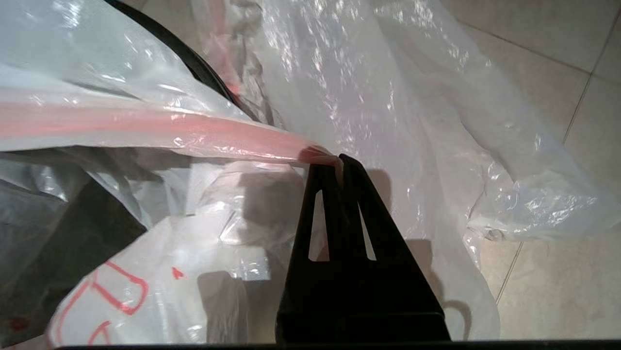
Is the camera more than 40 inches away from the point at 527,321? no
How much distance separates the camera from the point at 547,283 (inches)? 14.2 inches
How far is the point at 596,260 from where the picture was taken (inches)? 14.3 inches
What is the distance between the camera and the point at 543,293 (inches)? 14.2 inches
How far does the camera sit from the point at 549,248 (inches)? 14.4 inches
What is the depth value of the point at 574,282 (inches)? 14.2 inches
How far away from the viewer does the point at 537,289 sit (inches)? 14.2 inches
